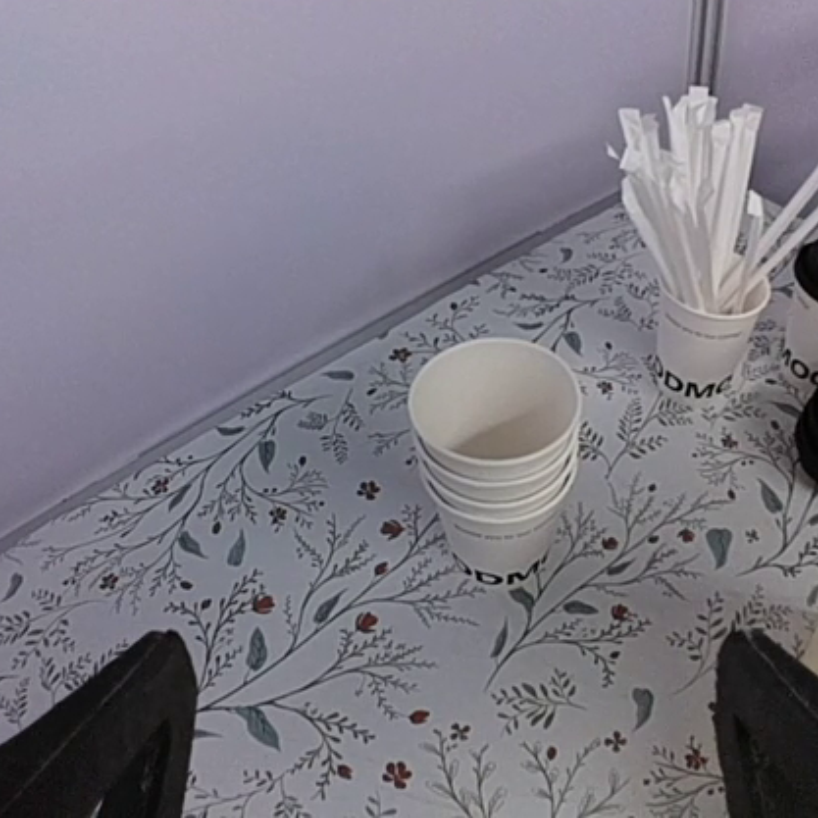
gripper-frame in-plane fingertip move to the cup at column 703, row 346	Right 183 mm, down 120 mm
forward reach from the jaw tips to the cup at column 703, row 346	359 mm
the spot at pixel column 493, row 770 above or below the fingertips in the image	Below
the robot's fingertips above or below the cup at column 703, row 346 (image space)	Below
